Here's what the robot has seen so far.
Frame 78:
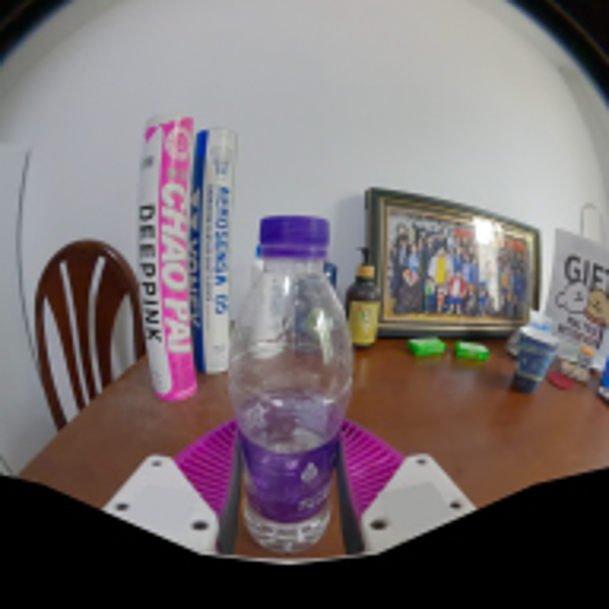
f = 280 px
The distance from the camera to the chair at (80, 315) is 542mm.
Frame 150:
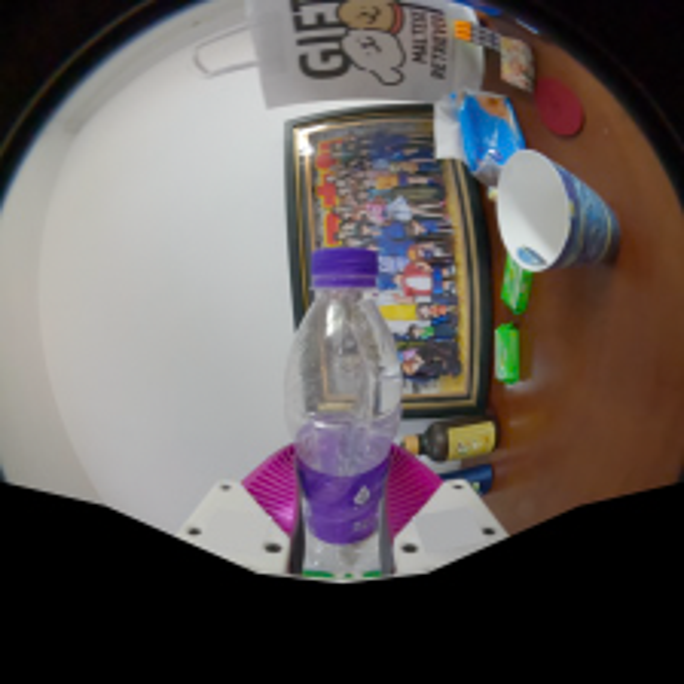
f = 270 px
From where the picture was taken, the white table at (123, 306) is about 535mm away.
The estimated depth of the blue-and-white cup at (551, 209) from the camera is 147mm.
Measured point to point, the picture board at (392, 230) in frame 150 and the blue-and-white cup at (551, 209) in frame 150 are 294mm apart.
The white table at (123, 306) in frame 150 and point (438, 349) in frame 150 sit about 778mm from each other.
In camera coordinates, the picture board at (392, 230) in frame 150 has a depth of 416mm.
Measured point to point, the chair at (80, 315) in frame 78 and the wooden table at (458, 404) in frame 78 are 847mm apart.
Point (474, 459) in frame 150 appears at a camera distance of 472mm.
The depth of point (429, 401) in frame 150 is 453mm.
